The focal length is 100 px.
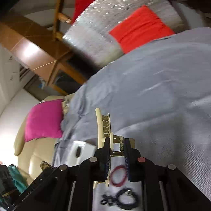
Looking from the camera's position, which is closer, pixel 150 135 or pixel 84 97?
pixel 150 135

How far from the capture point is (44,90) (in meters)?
4.273

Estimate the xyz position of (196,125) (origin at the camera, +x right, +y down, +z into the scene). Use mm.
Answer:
(156, 30, 115)

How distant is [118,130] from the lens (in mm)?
295

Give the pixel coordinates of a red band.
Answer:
(118, 176)

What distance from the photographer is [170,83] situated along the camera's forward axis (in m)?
0.225

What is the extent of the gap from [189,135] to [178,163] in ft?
0.170

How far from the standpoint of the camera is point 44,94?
4230mm

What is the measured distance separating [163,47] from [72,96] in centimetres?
86.8

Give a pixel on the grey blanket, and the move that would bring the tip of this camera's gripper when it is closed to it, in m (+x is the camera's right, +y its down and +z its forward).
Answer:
(170, 97), offset (0.139, -0.070, 0.075)

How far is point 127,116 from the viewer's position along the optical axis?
0.298 meters

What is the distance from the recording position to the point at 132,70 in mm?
468

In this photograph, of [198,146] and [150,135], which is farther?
[150,135]

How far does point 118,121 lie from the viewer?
1.046 ft

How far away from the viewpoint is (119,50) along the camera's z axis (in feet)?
2.739

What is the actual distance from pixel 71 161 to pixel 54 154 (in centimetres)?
36.4

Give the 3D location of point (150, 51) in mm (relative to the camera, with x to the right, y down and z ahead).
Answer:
(224, -283, 423)
